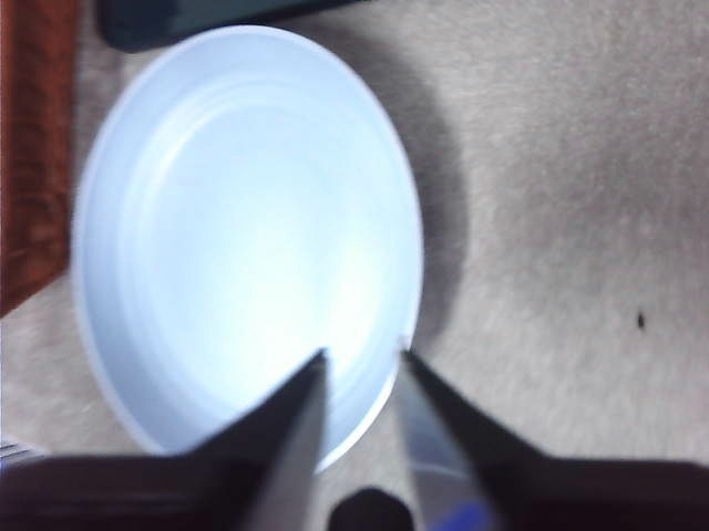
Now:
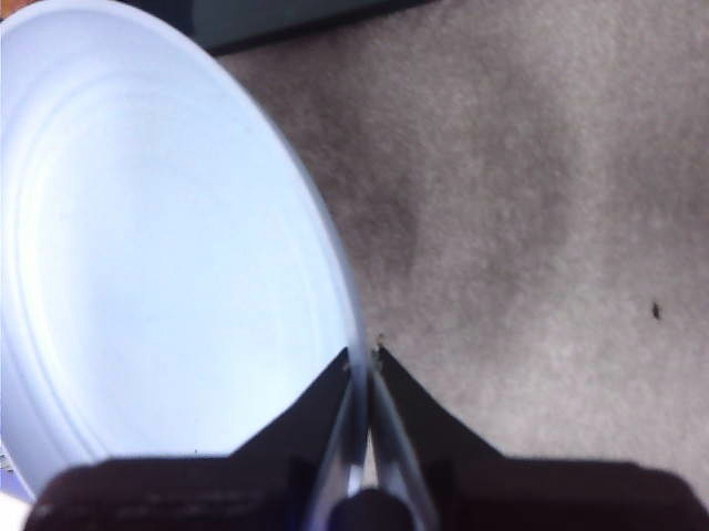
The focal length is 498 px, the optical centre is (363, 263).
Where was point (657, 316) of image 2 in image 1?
[641, 327]
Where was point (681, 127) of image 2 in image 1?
[676, 128]
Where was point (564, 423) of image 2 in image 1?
[541, 433]
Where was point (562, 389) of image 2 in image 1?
[540, 399]
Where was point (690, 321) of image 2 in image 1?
[676, 333]
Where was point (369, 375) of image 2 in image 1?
on the gripper
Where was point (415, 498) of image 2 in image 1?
on the gripper
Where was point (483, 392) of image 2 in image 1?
hidden
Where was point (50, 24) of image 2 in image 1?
out of view
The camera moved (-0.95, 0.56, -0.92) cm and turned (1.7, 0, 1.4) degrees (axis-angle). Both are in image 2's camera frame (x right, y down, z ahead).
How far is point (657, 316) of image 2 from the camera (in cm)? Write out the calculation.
In image 1: (641, 327)
Lens distortion: small
With the camera's turn undone = (641, 327) rotated by (-1.7, 0, -1.4) degrees = (644, 335)
Disparity in y = 335 − 316 = 19 px
Pixels from centre = 335 − 263 = 72 px
Depth = (focal length × move down − pixels from centre × move ahead) / disparity = (498 × 0.56 − 72 × (-0.92)) / 19 = (278.88 − (-66.24)) / 19 = 345.12 / 19 = 18.2 cm
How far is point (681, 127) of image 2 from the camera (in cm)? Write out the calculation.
In image 1: (676, 128)
Lens distortion: small
With the camera's turn undone = (676, 128) rotated by (-1.7, 0, -1.4) degrees = (670, 136)
Disparity in x = 670 − 681 = -11 px
Pixels from centre = 670 − 363 = 307 px
Depth = (focal length × move right − pixels from centre × move ahead) / disparity = (498 × (-0.95) − 307 × (-0.92)) / (-11) = (-473.1 − (-282.44)) / (-11) = -190.66 / (-11) = 17.3 cm
